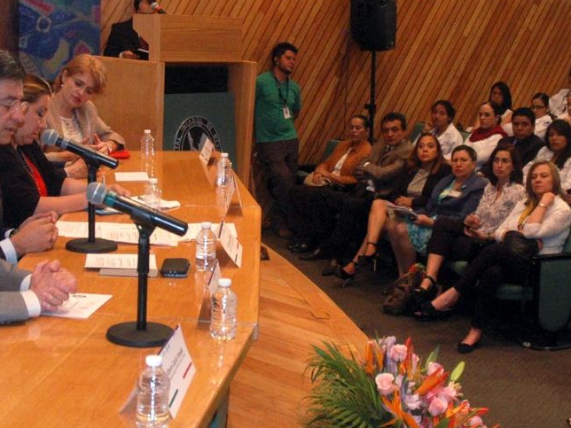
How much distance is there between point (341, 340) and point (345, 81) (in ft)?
17.2

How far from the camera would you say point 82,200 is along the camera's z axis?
13.1ft

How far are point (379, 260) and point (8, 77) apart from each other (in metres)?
4.10

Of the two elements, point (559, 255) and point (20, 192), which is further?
point (559, 255)

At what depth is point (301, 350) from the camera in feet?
14.2

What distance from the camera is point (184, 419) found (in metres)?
1.94

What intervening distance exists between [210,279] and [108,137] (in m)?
2.54

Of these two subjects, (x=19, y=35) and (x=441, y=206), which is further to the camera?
(x=19, y=35)

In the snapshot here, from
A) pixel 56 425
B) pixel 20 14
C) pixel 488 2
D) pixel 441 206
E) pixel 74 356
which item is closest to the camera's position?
pixel 56 425

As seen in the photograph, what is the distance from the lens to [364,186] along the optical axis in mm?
7277

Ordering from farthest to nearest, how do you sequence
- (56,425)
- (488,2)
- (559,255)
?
(488,2)
(559,255)
(56,425)

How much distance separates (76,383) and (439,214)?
453 centimetres

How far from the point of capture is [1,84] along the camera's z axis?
3.23 meters

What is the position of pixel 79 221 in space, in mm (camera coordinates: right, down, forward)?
(-743, 25, 3629)

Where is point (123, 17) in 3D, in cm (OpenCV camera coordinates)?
(-134, -162, 830)

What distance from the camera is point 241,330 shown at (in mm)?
2493

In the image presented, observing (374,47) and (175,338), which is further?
(374,47)

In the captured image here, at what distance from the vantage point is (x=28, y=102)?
12.3ft

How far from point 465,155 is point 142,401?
4598 millimetres

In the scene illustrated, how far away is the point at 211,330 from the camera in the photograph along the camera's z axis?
245 centimetres

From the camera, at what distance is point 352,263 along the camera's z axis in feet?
22.3

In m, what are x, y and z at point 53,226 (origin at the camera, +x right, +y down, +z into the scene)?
(-0.75, 0.04, 3.26)

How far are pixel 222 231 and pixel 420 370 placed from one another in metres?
0.76
